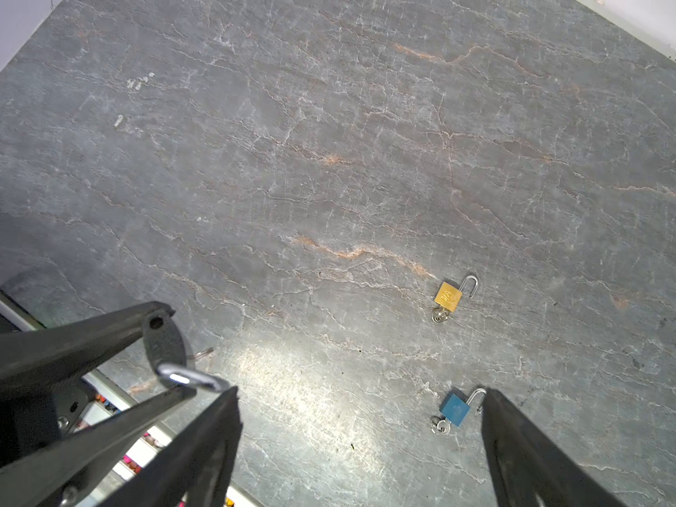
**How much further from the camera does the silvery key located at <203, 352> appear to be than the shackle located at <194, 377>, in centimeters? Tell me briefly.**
Roughly 21.7 cm farther from the camera.

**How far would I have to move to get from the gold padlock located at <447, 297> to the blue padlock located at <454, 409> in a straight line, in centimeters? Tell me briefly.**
11.3 cm or so.

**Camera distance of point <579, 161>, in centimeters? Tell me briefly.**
Around 33.0 cm.

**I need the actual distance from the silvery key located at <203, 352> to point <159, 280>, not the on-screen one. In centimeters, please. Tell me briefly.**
About 9.6 cm, straight-line.

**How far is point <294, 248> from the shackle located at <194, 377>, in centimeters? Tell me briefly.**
Roughly 22.7 cm.

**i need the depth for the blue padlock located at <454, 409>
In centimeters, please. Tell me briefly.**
30.7 cm or so.

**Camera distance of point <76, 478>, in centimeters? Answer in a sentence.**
That's 13.4 cm.

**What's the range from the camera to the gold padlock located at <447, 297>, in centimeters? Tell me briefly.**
Roughly 31.7 cm from the viewpoint.

